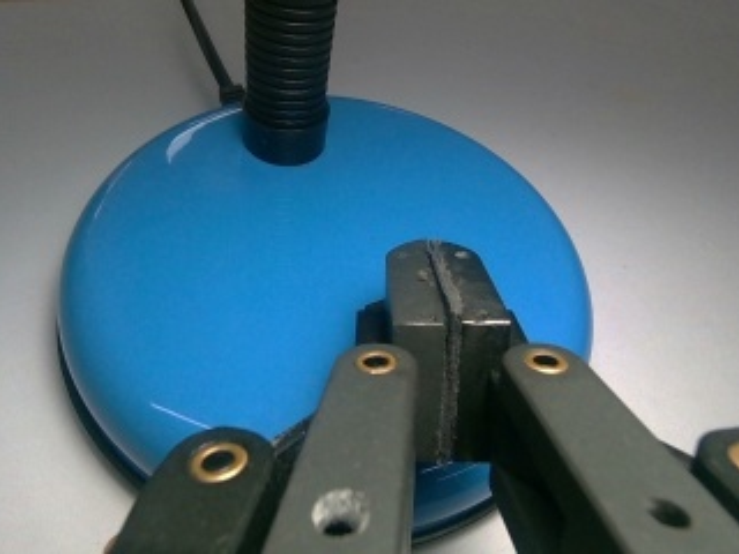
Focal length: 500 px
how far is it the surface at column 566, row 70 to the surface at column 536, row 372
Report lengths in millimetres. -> 250
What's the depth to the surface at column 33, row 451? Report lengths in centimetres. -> 11.1
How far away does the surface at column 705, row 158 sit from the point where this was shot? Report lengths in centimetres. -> 23.2
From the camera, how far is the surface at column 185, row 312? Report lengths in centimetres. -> 11.0
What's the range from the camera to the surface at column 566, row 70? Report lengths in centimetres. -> 26.8
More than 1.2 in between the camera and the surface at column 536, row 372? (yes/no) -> yes
